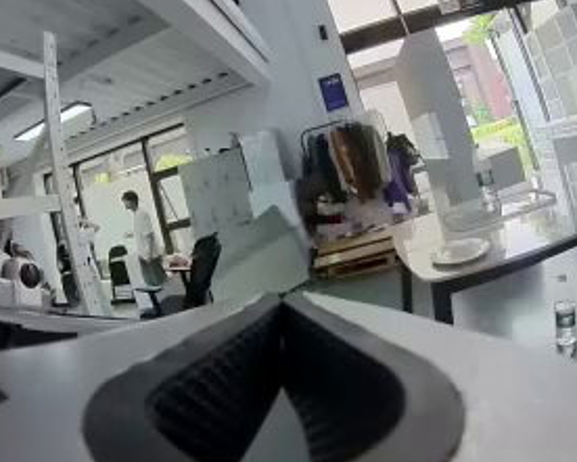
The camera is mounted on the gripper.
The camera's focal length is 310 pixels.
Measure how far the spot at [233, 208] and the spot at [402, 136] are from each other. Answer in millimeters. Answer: 2160 millimeters.
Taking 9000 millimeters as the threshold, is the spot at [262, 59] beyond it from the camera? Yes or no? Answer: No.
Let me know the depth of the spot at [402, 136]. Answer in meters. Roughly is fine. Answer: 3.39 meters.
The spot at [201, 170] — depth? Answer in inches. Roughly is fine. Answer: 148 inches.
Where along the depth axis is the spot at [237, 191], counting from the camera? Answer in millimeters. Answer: 3717 millimeters.
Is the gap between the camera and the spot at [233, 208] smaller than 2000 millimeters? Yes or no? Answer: No.
